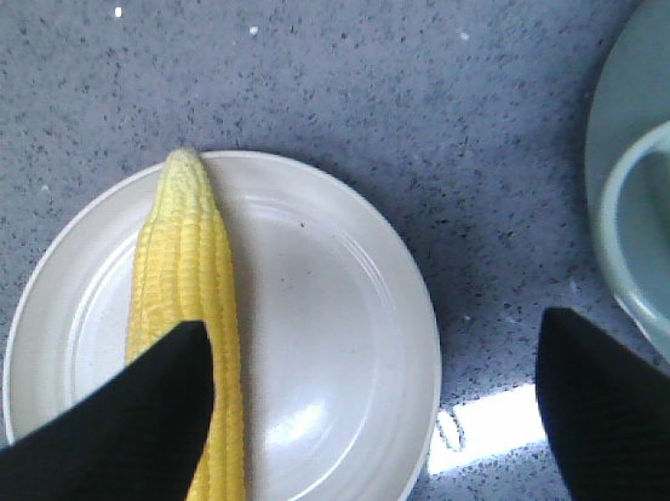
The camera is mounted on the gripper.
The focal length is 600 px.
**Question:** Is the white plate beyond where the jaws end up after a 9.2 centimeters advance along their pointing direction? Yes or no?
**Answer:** yes

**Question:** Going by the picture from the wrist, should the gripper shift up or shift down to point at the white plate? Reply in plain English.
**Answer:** The gripper, to aim squarely at the white plate, must move in the image down.

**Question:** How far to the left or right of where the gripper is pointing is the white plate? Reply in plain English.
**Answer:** I need to move sideways to line up with the white plate, and the move is 1.2 centimeters to the left.

